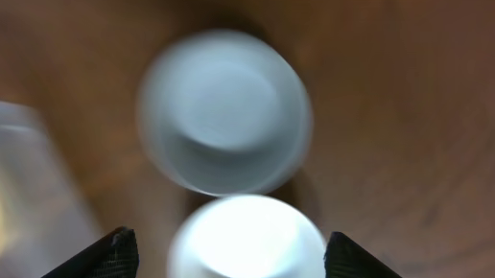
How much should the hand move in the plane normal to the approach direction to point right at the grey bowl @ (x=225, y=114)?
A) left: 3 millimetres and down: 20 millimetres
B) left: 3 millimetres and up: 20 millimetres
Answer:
A) left: 3 millimetres and down: 20 millimetres
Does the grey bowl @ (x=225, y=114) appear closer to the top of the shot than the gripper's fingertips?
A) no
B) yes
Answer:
B) yes
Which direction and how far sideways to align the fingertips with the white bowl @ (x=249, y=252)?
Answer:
Right: 19 millimetres
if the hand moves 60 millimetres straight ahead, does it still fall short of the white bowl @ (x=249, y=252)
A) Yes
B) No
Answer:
A) Yes
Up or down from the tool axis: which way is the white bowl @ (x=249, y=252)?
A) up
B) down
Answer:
B) down
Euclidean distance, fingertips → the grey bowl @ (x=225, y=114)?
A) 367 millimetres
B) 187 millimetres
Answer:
B) 187 millimetres
